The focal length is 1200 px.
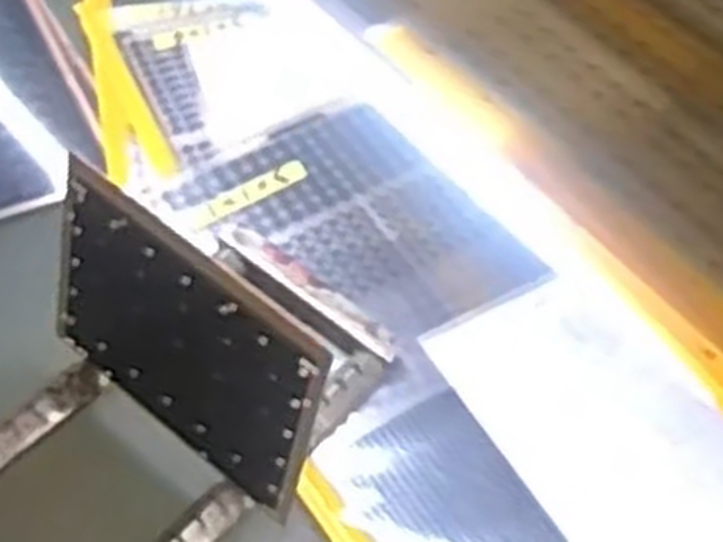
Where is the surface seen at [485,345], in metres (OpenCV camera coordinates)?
(0.102, 0.061, 0.991)

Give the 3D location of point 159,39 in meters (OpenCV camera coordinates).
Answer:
(-0.197, -0.225, 1.158)

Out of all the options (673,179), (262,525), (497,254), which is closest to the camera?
(673,179)

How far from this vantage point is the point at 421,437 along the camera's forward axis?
939mm

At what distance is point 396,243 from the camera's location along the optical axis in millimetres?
1036

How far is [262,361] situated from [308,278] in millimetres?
218

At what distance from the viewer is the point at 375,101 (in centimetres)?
112.5

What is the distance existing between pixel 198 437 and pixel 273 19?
48.8 cm

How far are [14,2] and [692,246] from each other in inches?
31.82

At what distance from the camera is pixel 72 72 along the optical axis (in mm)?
1137

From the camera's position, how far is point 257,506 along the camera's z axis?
33.96 inches

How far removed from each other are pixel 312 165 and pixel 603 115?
42.3cm

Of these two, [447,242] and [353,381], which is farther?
[447,242]

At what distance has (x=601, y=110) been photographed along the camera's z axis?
0.71 m

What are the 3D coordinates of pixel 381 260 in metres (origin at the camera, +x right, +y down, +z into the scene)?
(0.017, -0.009, 1.023)

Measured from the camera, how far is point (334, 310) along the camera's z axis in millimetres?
947

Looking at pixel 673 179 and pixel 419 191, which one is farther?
pixel 419 191

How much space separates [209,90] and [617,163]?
0.54 m

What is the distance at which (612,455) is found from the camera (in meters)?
0.95

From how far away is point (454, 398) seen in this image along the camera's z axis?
0.95 metres

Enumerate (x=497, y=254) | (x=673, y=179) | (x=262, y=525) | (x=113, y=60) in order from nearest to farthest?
(x=673, y=179), (x=262, y=525), (x=497, y=254), (x=113, y=60)

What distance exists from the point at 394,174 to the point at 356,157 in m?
0.04

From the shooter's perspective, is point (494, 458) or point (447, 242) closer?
point (494, 458)
